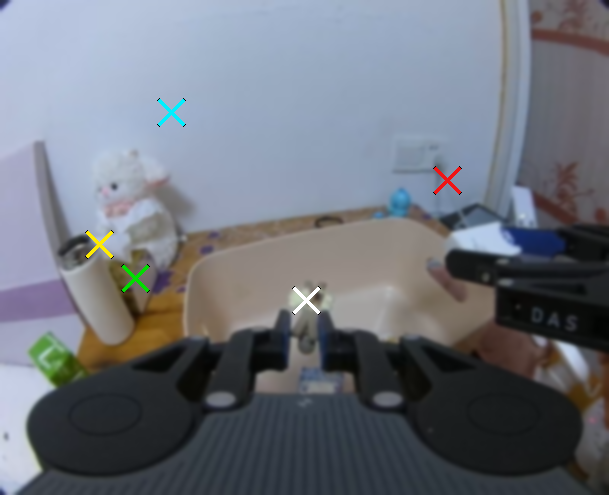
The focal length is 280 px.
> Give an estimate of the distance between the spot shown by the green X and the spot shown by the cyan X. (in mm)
The spot shown by the green X and the spot shown by the cyan X sit about 313 mm from each other.
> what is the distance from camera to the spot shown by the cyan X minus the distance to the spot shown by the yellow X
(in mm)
The depth of the spot shown by the cyan X exceeds that of the spot shown by the yellow X by 99 mm.
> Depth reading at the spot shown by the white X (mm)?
The depth at the spot shown by the white X is 159 mm.
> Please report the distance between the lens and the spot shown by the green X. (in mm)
In camera coordinates, the spot shown by the green X has a depth of 380 mm.
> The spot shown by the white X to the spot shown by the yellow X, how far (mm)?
The real-world distance between the spot shown by the white X and the spot shown by the yellow X is approximately 373 mm.
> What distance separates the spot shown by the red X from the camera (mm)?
Looking through the camera, the spot shown by the red X is about 719 mm away.
